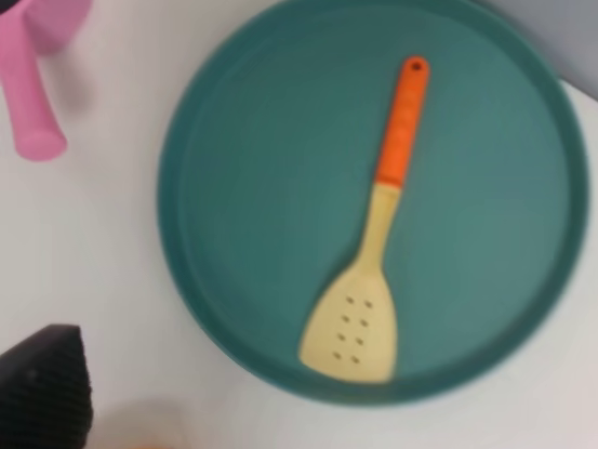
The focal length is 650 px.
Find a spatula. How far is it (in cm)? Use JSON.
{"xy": [373, 241], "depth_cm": 34.1}
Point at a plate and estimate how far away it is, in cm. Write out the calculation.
Position in the image: (239, 164)
Opposite edges: (219, 346), (523, 42)
Size in the image = sqrt((523 - 219)^2 + (346 - 42)^2) = 430 px
Real size ≈ 22.2 cm
Distance from the camera = focal length * real size / size in the image = 650 * 22.2 / 430 = 33.6 cm
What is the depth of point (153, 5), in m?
0.375
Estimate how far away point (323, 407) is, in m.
0.344
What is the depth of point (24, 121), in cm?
30.6
